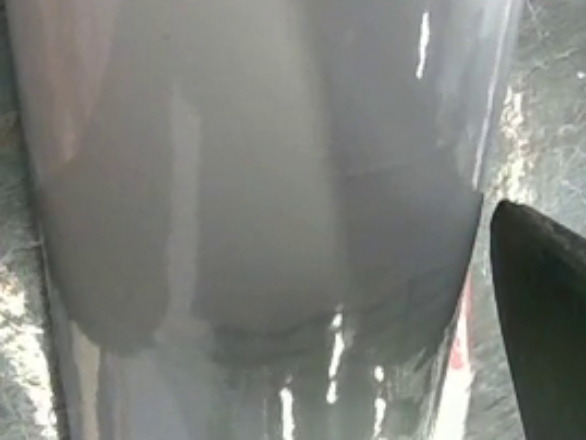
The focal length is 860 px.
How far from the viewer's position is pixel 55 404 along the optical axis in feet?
0.629

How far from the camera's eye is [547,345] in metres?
0.116

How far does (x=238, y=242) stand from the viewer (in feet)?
0.384

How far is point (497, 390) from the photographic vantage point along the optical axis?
10.19 inches

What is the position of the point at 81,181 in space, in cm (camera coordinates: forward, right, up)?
(12.0, -3.0, 0.5)

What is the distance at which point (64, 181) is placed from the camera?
4.83 inches

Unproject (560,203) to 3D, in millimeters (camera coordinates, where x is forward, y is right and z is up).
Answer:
(216, 66, 4)

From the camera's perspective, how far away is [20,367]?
0.180m

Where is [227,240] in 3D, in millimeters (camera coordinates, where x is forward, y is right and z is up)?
(117, -9, -3)

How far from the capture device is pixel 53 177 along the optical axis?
0.407 feet

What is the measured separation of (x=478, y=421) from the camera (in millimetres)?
266

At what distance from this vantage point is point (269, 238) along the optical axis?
0.117m
